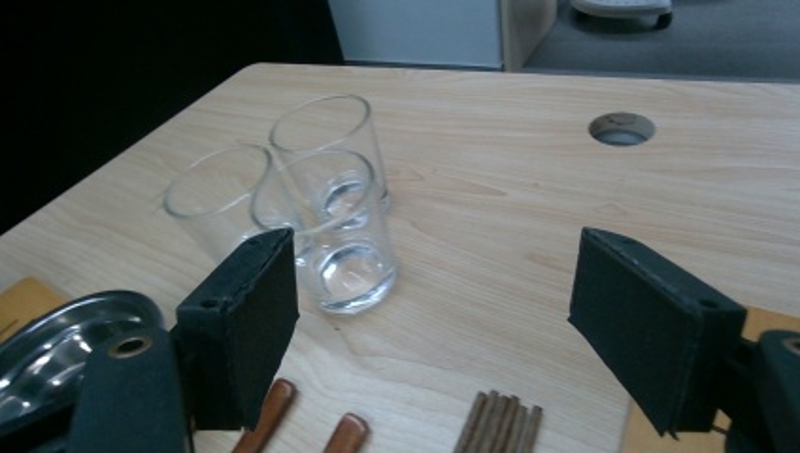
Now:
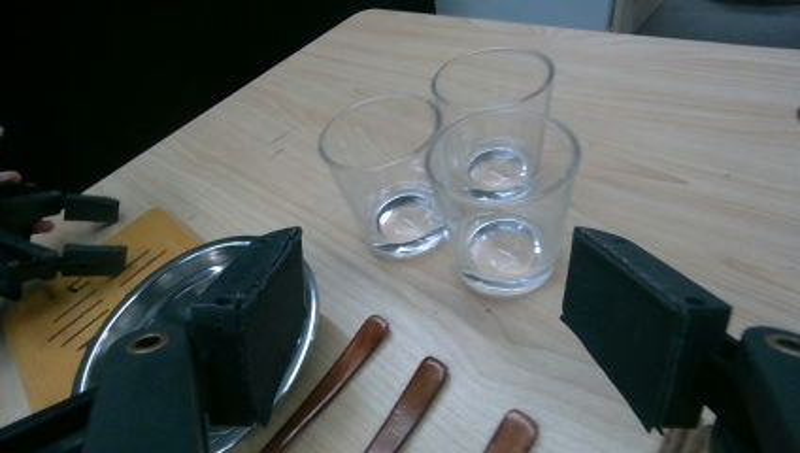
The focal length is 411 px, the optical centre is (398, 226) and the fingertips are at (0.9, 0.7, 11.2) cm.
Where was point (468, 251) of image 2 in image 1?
[321, 277]
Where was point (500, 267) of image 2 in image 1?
[351, 287]
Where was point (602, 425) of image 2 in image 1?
[423, 413]
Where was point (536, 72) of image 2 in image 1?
[356, 113]
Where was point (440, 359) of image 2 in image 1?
[289, 379]
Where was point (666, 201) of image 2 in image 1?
[489, 211]
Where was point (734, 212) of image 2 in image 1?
[538, 214]
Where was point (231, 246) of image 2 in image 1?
[92, 303]
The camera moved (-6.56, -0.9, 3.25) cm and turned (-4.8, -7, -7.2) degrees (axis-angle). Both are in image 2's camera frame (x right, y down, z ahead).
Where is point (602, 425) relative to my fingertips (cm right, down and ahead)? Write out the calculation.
In image 1: (423, 413)
Lens distortion: small
With the camera's turn undone = (423, 413) rotated by (4.8, 7, 7.2) degrees = (451, 379)
Shift in x = 451 - 602 = -151 px
Pixels from centre = 451 - 398 = 53 px
Depth = (focal length * move right - pixels from centre * move ahead) / shift = (411 * (-6.56) - 53 * 3.25) / (-151) = (-2696.16 - 172.25) / (-151) = -2868.41 / (-151) = 19.0 cm
Right of the camera = (x - centre x) * depth / focal length = (602 - 398) * 19.0 / 411 = 9.4 cm
Down from the camera = (y - centre y) * depth / focal length = (425 - 226) * 19.0 / 411 = 9.2 cm
From the fingertips = (right, down, depth) - fingertips = (9.4, 9.2, 19.0) - (0.9, 0.7, 11.2) = (8.5, 8.5, 7.8) cm
Is that point where the fingertips would close? no
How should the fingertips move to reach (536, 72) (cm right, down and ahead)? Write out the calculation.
In image 1: (356, 113)
Lens distortion: small
With the camera's turn undone = (356, 113) rotated by (4.8, 7, 7.2) degrees = (423, 74)
Shift in x = 423 - 536 = -113 px
Pixels from centre = 423 - 398 = 25 px
Depth = (focal length * move right - pixels from centre * move ahead) / shift = (411 * (-6.56) - 25 * 3.25) / (-113) = (-2696.16 - 81.25) / (-113) = -2777.41 / (-113) = 24.6 cm
Right of the camera = (x - centre x) * depth / focal length = (536 - 398) * 24.6 / 411 = 8.3 cm
Down from the camera = (y - centre y) * depth / focal length = (72 - 226) * 24.6 / 411 = -9.2 cm
From the fingertips = (right, down, depth) - fingertips = (8.3, -9.2, 24.6) - (0.9, 0.7, 11.2) = (7.4, -9.9, 13.4) cm
Is that point where the fingertips would close? no
